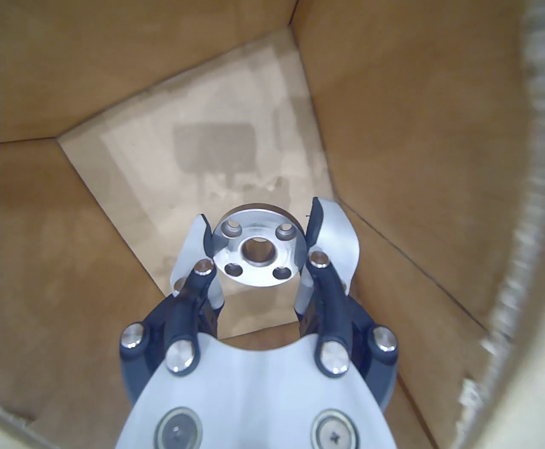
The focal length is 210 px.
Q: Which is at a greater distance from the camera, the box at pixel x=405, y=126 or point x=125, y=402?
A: Looks like point x=125, y=402.
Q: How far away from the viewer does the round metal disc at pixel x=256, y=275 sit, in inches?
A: Depth: 4.6 in.
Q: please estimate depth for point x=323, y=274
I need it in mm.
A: The depth is 82 mm.
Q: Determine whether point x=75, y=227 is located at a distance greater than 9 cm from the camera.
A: Yes.
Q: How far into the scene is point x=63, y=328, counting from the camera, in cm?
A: Somewhere near 12.9 cm.
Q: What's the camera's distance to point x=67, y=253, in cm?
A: The camera is 14.9 cm from point x=67, y=253.
